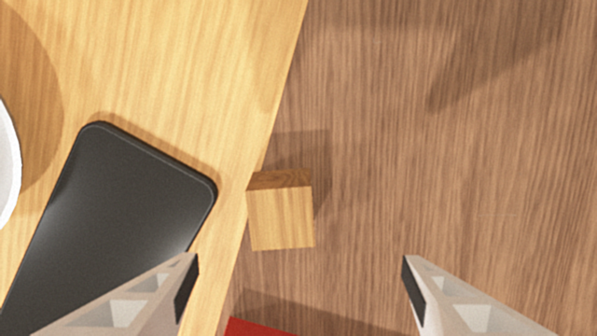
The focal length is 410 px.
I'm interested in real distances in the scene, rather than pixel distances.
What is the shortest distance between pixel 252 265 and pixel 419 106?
0.397 feet

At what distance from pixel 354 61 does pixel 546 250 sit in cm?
14.6

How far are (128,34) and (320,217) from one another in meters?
0.129

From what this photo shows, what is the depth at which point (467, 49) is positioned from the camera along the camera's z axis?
19.0 cm

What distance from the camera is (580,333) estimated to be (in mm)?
233

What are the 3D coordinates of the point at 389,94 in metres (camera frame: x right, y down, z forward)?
(0.044, -0.035, 0.196)

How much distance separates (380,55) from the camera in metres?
0.191

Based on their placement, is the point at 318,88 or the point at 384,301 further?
the point at 384,301

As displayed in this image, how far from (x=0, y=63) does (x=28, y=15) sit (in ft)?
0.091

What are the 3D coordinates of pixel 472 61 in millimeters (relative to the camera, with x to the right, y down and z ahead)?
(82, -50, 191)

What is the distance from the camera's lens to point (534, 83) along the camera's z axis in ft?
0.636

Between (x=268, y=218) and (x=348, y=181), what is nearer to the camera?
(x=268, y=218)

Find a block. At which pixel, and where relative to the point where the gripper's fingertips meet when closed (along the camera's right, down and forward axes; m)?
(280, 209), offset (-0.009, -0.016, 0.038)

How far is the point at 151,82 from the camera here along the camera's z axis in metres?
0.195

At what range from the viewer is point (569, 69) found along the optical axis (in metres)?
0.192

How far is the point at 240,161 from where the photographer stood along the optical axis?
206 millimetres

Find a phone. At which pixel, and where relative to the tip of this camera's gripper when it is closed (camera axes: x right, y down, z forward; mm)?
(104, 226), offset (-99, -4, 64)

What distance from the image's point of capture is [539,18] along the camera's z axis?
0.609 feet

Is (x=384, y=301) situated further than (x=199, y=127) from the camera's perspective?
Yes
